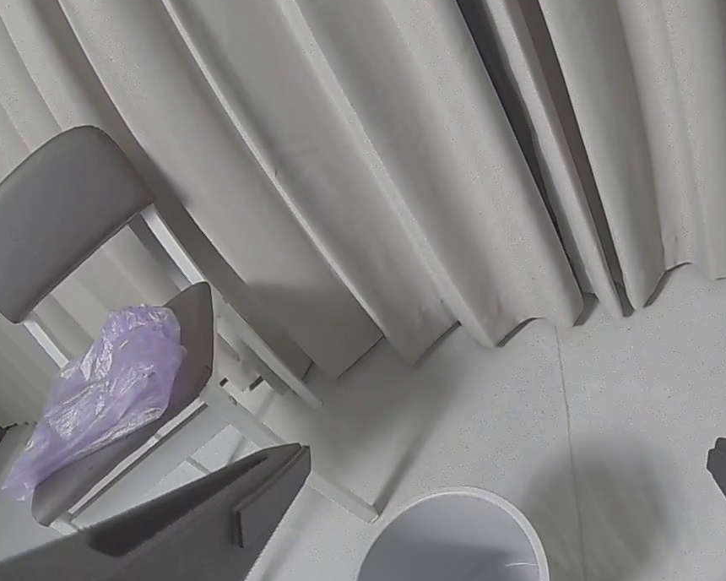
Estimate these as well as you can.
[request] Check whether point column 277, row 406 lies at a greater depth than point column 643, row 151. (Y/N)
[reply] Y
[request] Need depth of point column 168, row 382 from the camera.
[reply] 53.3 centimeters
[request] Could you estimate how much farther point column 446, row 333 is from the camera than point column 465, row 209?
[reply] 27.8 centimeters
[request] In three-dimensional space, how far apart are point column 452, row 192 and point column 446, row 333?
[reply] 41.0 centimeters
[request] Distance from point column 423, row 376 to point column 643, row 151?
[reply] 66.3 centimeters
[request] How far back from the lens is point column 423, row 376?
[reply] 98.7 centimeters
